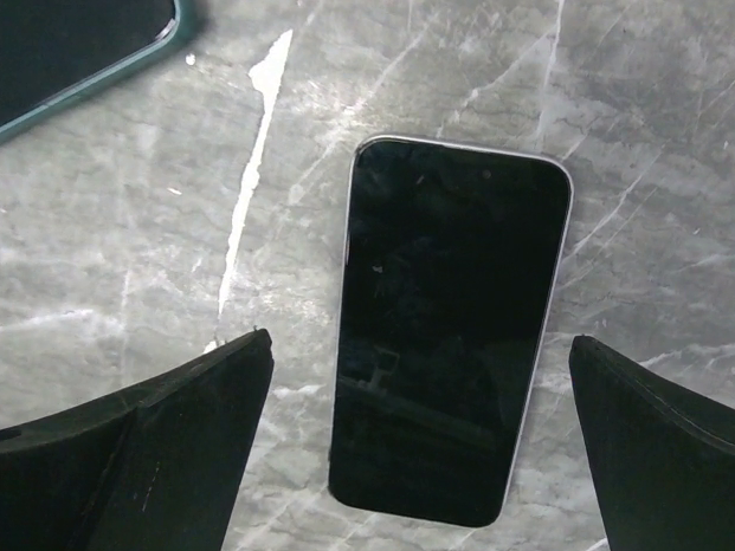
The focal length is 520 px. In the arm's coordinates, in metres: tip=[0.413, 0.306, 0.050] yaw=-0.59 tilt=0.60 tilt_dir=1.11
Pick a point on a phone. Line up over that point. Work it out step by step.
Phone: pixel (458, 207)
Spot straight below the gripper: (430, 307)
Gap right in the picture ≈ 0.010 m
Gap up in the picture ≈ 0.036 m
Picture right, in the arm's axes = (cos(yaw), sin(yaw)) = (cos(-0.59), sin(-0.59)) = (0.831, -0.556)
Picture up, in the arm's axes = (-sin(yaw), cos(yaw)) = (0.556, 0.831)
Move = gap right × picture right + gap up × picture up = 0.010 × (0.831, -0.556) + 0.036 × (0.556, 0.831) = (0.028, 0.024) m
New position = tip + move = (0.413, 0.306) + (0.028, 0.024) = (0.441, 0.330) m
Length of the move = √(0.028² + 0.024²) = 0.037 m
Lined up to begin with (within 0.02 m)? 0.037 ≥ 0.02, so no
